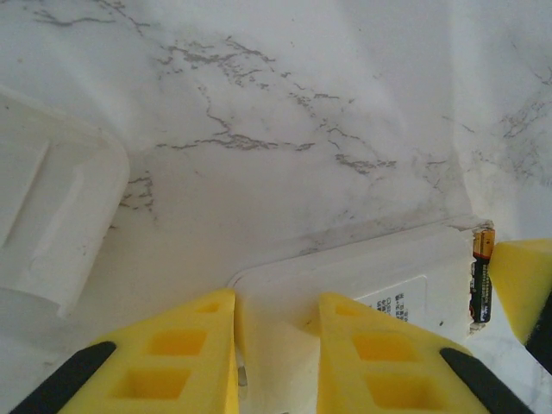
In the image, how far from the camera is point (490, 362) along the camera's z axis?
0.184 m

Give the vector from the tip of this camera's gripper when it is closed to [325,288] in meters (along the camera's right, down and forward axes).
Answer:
(0.013, -0.006, 0.001)

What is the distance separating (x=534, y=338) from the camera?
0.376 ft

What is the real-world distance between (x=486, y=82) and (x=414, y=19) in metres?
0.056

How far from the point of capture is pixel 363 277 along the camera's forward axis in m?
0.103

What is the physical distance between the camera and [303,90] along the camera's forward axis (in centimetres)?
10.2

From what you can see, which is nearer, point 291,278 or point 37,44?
point 37,44

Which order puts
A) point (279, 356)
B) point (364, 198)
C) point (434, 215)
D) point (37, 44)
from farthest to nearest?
point (434, 215) → point (364, 198) → point (279, 356) → point (37, 44)

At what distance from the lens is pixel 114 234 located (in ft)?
0.259

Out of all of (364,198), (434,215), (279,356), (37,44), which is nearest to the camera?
(37,44)

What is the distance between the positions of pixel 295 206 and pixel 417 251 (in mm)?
46

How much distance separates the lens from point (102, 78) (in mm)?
74

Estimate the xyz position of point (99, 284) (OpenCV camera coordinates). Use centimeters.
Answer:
(-4.1, 1.8, 7.8)

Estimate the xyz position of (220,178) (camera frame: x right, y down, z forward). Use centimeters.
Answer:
(-1.5, -0.7, 9.1)

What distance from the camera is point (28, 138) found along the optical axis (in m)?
0.068

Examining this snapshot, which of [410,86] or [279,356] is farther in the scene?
[410,86]

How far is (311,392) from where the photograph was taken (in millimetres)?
96

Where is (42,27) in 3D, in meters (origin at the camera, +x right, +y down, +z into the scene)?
(-0.047, -0.036, 0.068)

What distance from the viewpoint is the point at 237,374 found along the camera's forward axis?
9.0cm

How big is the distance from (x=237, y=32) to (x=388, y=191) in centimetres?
7.6

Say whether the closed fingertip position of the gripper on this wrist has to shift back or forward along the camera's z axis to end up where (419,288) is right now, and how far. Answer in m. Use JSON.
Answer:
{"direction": "forward", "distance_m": 0.018}

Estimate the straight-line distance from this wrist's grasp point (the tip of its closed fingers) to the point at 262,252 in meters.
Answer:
0.017

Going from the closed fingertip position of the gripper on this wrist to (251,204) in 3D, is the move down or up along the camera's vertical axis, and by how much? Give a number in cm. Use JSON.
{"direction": "up", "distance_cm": 3.0}

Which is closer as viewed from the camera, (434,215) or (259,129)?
(259,129)

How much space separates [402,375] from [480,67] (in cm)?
14.8

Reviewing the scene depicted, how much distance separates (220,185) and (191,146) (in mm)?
13

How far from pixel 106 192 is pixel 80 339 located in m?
0.034
